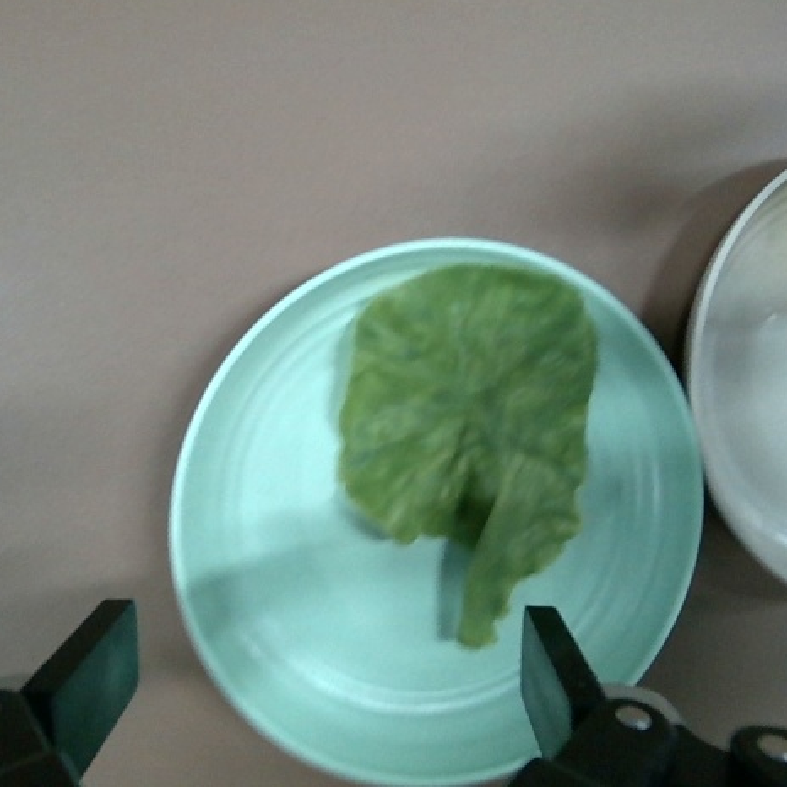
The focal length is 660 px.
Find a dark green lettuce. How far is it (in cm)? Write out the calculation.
Position in the image: (468, 416)
Endpoints: (342, 441), (587, 466)
Size in the image = √((587 - 342)² + (466 - 441)²) = 246 px
Real size ≈ 10.0 cm
Depth = focal length · real size / size in the image = 660 · 10.0 / 246 = 26.8 cm
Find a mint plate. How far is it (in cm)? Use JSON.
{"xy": [267, 536], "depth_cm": 23.8}
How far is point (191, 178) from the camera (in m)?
0.236
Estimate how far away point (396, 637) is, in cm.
25.0
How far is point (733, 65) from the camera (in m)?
0.278
